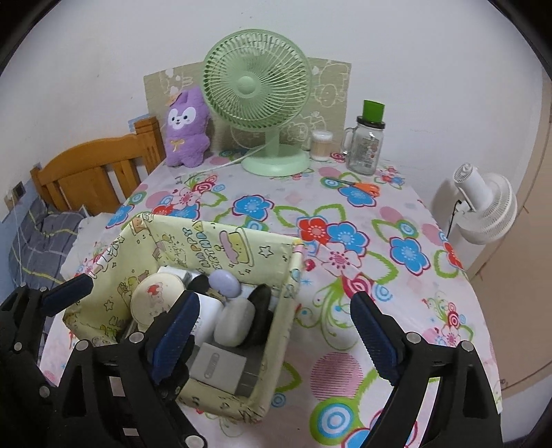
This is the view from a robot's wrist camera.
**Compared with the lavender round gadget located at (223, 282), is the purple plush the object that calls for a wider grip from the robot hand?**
yes

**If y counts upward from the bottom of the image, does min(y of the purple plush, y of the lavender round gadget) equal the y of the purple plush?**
no

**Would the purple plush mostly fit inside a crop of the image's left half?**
yes

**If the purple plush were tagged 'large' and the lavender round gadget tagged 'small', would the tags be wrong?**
no

